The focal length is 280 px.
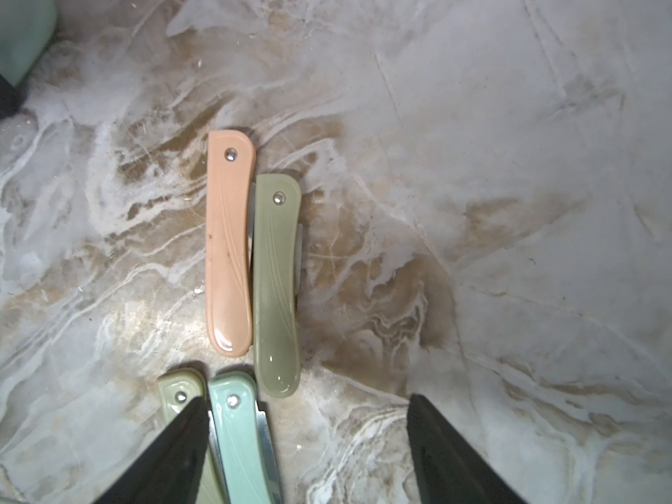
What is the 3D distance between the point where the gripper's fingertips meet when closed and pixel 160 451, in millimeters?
45

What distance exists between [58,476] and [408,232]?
219 mm

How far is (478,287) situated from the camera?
14.5 cm

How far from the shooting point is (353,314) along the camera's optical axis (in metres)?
0.14

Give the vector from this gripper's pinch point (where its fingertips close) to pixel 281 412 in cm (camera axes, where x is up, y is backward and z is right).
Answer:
(-2.7, -5.0, -2.0)

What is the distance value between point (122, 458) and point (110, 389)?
0.04 m

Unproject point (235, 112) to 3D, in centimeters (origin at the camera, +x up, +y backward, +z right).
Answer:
(6.3, -13.3, -4.9)

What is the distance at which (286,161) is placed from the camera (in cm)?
13.7

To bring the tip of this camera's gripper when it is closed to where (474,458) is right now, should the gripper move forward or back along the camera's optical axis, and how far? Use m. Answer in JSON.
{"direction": "back", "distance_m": 0.023}

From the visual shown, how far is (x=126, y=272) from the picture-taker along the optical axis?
134 mm

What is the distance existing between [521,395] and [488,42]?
0.16 m

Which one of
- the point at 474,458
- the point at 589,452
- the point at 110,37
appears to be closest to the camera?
the point at 474,458

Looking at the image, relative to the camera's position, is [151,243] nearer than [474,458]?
No

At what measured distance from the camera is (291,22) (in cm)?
13.2

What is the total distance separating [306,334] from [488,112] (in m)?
0.13

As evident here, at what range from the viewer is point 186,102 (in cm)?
13.1

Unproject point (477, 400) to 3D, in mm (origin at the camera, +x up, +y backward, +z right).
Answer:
(-69, -149, 69)

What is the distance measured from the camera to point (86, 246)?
131 mm

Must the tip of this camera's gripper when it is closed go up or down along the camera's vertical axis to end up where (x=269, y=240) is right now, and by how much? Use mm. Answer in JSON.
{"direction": "up", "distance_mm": 55}

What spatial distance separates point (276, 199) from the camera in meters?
0.13

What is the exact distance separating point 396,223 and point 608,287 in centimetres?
10.5

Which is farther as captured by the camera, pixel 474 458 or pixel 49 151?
pixel 49 151

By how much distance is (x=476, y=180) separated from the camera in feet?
0.47

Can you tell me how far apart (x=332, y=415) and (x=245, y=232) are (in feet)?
0.32

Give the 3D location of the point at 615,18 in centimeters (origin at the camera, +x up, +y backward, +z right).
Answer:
(9.9, -14.2, 12.7)

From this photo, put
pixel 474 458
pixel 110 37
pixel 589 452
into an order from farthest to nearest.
pixel 589 452 → pixel 110 37 → pixel 474 458
